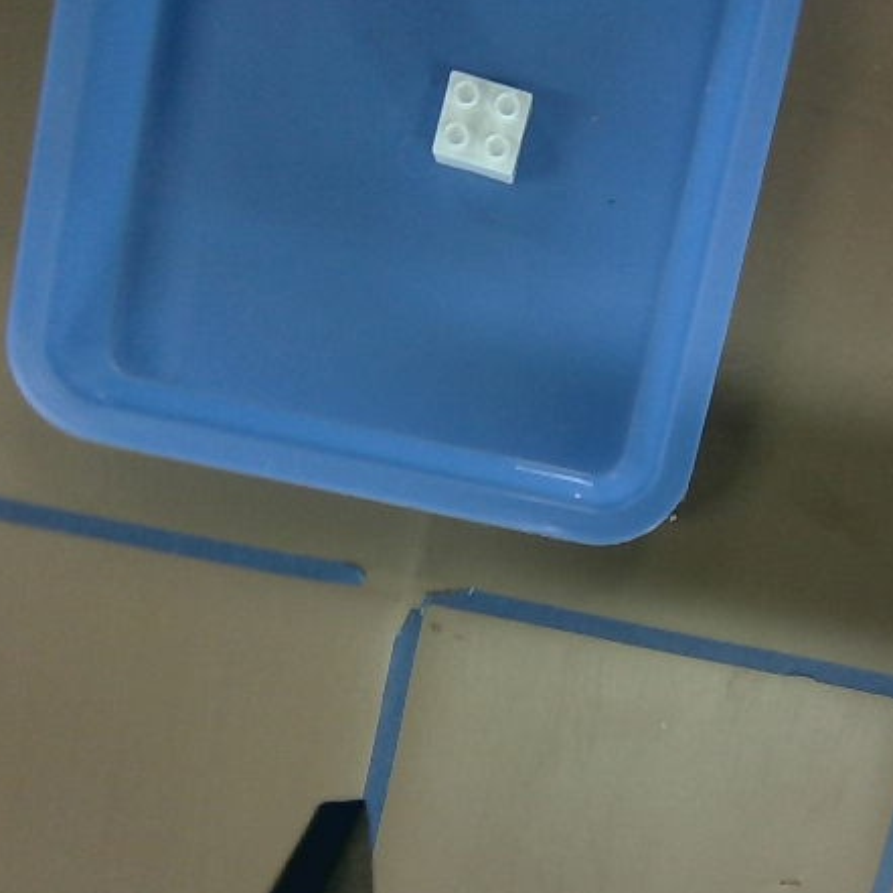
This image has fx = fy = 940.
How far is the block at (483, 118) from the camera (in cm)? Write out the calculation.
Physical span ≈ 3.4 cm
Edge pixels: (470, 170), (493, 81)
Span in pixels = √((493 - 470)² + (170 - 81)²) = 92 px
Depth = focal length × physical span / span in pixels = 940 × 3.4 / 92 = 34.7 cm
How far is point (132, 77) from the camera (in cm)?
36.5
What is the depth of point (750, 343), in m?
0.402
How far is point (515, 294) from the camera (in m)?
0.392
